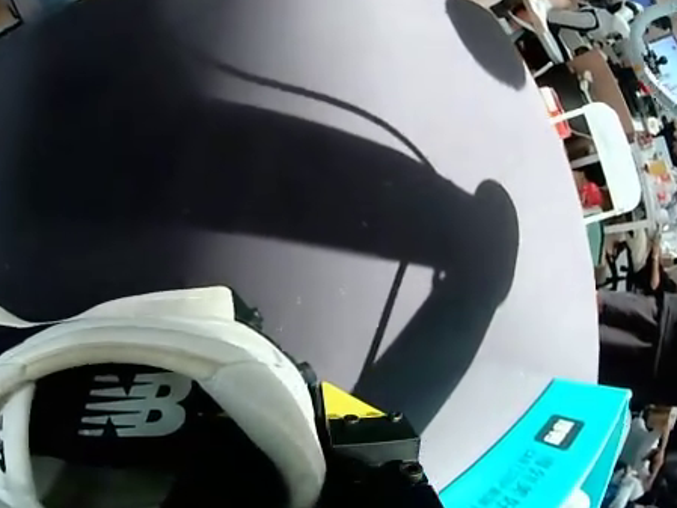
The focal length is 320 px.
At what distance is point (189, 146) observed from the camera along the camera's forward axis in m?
0.208

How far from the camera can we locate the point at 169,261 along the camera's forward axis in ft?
0.642

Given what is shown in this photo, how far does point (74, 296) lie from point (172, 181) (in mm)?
110

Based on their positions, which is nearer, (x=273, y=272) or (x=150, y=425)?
(x=150, y=425)

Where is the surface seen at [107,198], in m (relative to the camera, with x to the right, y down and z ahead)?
(-0.160, -0.041, 0.179)

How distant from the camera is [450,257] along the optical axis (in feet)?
0.985

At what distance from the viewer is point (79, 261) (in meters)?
0.166

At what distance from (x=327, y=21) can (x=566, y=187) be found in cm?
46.4

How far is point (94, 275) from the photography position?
171 mm

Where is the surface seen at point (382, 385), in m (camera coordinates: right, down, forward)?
(0.039, 0.111, 0.256)

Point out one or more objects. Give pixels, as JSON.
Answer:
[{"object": "shoe", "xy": [125, 406]}]

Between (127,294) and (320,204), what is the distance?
159mm

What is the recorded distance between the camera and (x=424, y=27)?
1.118 feet

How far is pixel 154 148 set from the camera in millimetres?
196

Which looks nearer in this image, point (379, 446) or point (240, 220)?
point (379, 446)

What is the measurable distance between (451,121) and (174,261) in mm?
317

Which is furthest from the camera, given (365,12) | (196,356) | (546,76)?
(546,76)

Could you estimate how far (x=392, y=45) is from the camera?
30.7cm
